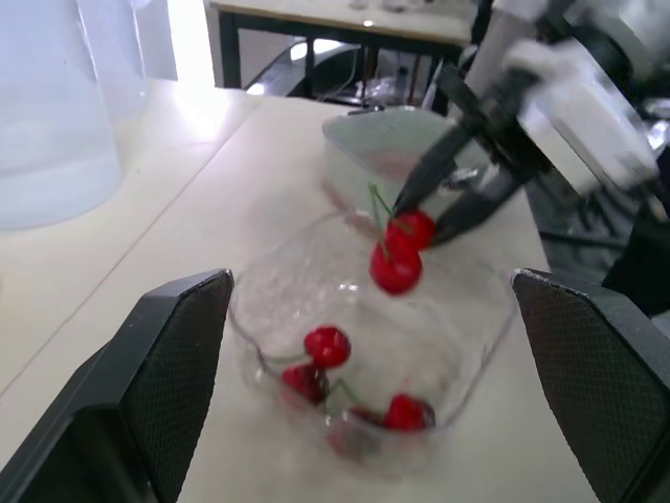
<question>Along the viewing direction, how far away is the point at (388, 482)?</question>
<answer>9.3 inches.</answer>
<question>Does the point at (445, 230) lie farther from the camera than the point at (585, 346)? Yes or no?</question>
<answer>Yes.</answer>
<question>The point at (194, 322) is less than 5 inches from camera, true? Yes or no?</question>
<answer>Yes.</answer>
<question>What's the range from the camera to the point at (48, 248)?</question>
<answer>14.5 inches.</answer>
